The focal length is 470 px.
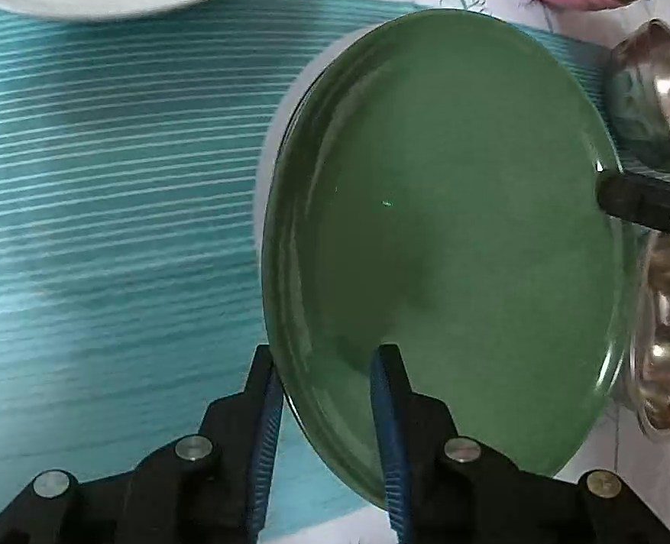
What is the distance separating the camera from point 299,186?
126 millimetres

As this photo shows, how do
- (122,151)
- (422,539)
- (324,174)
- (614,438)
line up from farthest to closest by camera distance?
(614,438)
(122,151)
(324,174)
(422,539)

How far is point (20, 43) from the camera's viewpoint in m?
0.133

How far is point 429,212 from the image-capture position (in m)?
0.151

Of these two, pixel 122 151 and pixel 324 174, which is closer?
pixel 324 174

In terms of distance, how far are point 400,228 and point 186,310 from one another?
8.1 centimetres

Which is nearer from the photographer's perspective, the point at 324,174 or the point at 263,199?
the point at 324,174

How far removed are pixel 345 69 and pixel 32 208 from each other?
116 millimetres

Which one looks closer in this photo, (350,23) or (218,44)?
(218,44)

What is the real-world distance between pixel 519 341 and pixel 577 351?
0.125ft

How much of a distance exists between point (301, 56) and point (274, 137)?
0.040 m

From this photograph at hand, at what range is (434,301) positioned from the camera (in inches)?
6.01

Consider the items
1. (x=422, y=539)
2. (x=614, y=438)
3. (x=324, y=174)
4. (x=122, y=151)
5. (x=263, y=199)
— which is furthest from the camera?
(x=614, y=438)

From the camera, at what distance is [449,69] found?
15.0 cm

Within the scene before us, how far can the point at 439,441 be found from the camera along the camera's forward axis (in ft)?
0.285

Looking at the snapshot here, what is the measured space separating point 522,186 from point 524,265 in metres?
0.030

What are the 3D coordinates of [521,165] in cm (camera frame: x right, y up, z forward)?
(7.2, 4.0, 16.7)

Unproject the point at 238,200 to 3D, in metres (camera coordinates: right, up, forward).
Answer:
(-0.036, 0.027, 0.172)

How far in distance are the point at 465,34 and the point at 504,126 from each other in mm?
37

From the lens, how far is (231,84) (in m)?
0.171

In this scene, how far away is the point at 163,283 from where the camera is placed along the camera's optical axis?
6.31 inches

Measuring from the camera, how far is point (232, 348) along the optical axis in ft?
0.562

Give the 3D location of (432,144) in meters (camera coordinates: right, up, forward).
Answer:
(0.032, 0.042, 0.150)
